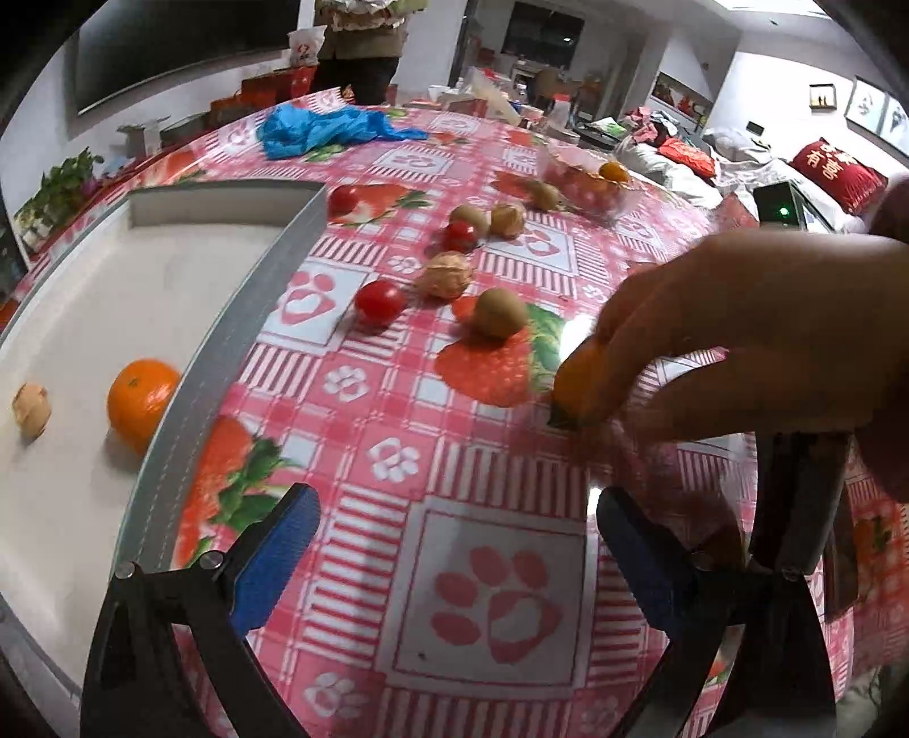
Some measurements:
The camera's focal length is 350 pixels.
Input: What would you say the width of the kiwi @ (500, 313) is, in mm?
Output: 27 mm
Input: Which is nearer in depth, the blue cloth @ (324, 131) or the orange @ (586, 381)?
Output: the orange
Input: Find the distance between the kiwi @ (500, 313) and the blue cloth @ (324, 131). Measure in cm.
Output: 33.8 cm
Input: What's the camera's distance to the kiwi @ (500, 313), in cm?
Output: 16.8 cm
